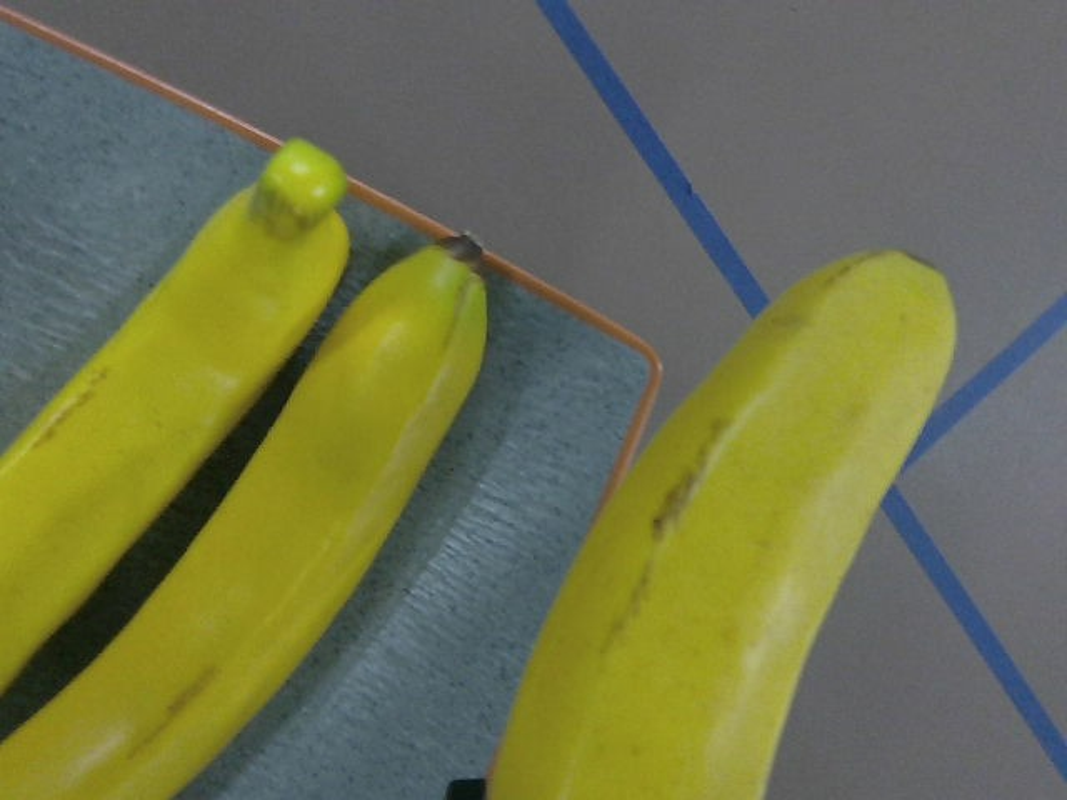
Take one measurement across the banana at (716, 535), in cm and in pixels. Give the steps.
Physical span ≈ 3.9 cm
Endpoints: (616, 491), (838, 588)
Span in the image = √((838 - 616)² + (588 - 491)²) = 242 px
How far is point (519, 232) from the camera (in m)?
0.275
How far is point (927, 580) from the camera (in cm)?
31.3
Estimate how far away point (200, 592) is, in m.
0.188
